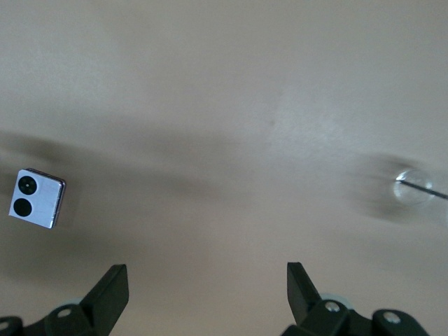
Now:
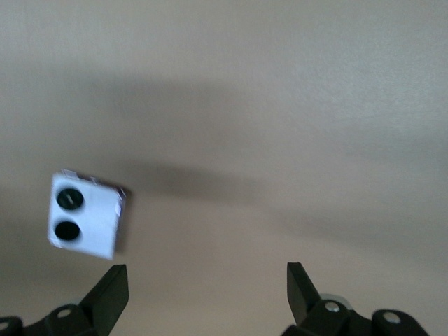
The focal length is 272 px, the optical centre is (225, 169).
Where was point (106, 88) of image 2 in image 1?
[60, 118]
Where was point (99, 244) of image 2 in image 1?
[43, 218]
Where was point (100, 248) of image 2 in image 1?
[44, 220]
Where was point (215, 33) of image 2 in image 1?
[125, 92]
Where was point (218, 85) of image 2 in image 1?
[126, 121]
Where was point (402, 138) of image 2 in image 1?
[235, 158]
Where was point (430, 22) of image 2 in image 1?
[242, 95]
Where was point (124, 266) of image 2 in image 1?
on the gripper
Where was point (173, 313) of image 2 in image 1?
[91, 275]
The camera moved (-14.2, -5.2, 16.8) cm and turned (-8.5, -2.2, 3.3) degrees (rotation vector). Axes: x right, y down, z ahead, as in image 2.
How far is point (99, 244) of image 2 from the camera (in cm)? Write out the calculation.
Match in image 1: (43, 218)
Lens distortion: small
With the camera's turn undone = (43, 218) rotated by (8.5, 2.2, -3.3) degrees = (63, 186)
Shift in y = 186 - 244 = -58 px
Pixels from centre = 186 - 169 = 17 px
Depth = (focal length * move down - pixels from centre * move ahead) / shift = (272 * (-5.2) - 17 * 16.8) / (-58) = (-1414.4 - 285.6) / (-58) = -1700 / (-58) = 29.3 cm
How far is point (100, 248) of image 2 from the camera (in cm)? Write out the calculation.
Match in image 1: (44, 220)
Lens distortion: small
With the camera's turn undone = (44, 220) rotated by (8.5, 2.2, -3.3) degrees = (64, 188)
Shift in y = 188 - 248 = -60 px
Pixels from centre = 188 - 169 = 19 px
Depth = (focal length * move down - pixels from centre * move ahead) / shift = (272 * (-5.2) - 19 * 16.8) / (-60) = (-1414.4 - 319.2) / (-60) = -1733.6 / (-60) = 28.9 cm
